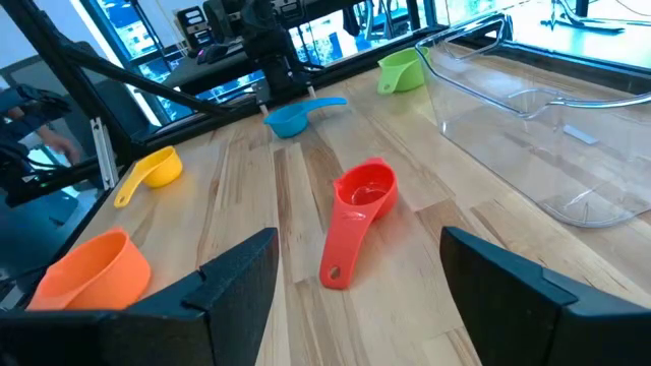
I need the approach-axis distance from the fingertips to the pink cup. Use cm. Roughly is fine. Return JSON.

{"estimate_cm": 17}

